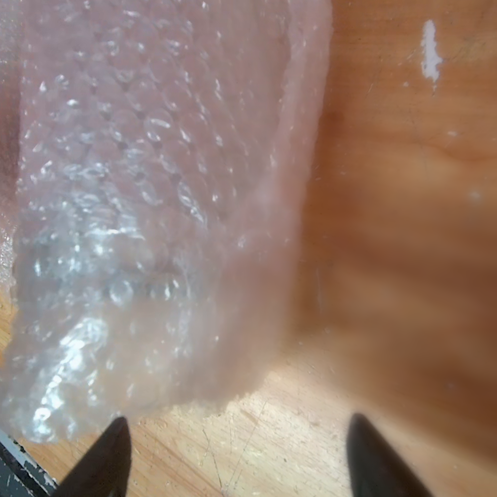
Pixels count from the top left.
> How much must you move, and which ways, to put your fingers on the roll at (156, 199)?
Left: 2.5 centimeters; up: 5.5 centimeters; forward: 2.8 centimeters.
